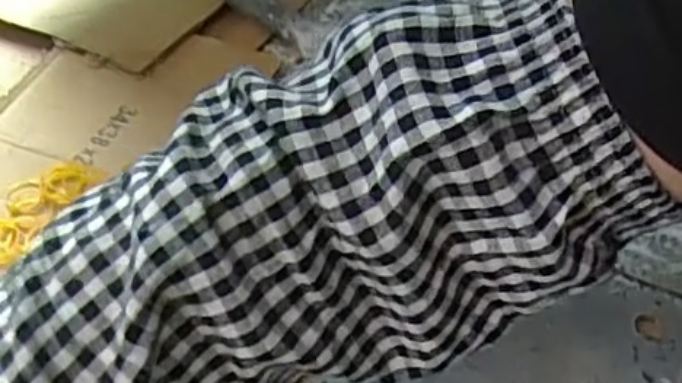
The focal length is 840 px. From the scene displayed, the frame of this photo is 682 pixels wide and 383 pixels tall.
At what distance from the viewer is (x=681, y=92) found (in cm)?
23.8

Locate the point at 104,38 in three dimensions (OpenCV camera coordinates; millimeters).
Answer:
(-184, -119, 653)

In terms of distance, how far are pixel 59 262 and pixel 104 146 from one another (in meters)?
0.32

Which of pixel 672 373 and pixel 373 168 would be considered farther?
pixel 672 373

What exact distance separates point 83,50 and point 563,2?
47.8 cm

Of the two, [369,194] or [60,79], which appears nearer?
[369,194]

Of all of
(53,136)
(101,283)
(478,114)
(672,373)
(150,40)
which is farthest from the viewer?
(150,40)

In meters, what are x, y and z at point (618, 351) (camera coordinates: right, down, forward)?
(0.164, 0.095, 0.502)

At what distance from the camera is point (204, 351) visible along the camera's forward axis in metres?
0.29

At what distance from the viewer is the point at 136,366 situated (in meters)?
0.26

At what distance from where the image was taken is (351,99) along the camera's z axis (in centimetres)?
27.0

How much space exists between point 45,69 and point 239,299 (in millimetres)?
428

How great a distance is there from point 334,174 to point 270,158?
2.4cm

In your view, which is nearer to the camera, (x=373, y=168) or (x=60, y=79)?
(x=373, y=168)

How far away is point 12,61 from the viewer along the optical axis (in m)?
0.65

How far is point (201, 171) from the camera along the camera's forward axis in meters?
0.28

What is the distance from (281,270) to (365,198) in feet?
0.13

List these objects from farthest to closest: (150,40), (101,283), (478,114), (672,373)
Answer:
(150,40) → (672,373) → (101,283) → (478,114)

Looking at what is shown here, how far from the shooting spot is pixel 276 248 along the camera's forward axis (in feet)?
0.91

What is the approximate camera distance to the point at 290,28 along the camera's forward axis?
0.67 m

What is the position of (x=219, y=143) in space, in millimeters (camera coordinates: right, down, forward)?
(-40, -16, 280)

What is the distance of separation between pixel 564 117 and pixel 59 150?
0.43 m

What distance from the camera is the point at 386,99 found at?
0.26 m
